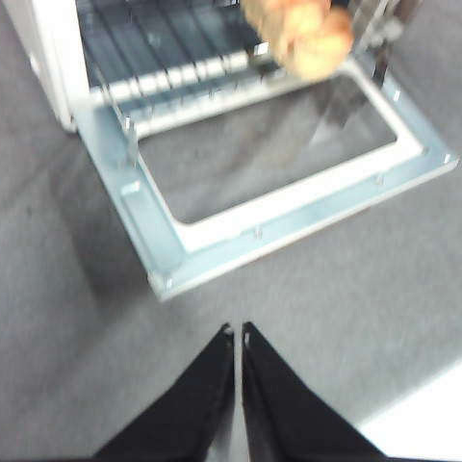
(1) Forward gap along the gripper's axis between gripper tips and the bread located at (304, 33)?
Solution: 0.233 metres in the pointing direction.
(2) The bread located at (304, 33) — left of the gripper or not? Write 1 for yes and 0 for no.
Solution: 0
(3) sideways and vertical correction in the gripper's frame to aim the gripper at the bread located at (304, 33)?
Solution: Go 0.047 metres right and 0.095 metres up.
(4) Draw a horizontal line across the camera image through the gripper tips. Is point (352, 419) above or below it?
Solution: In the camera image, point (352, 419) is below the gripper tips.
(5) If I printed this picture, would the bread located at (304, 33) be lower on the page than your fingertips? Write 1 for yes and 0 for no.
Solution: 0.
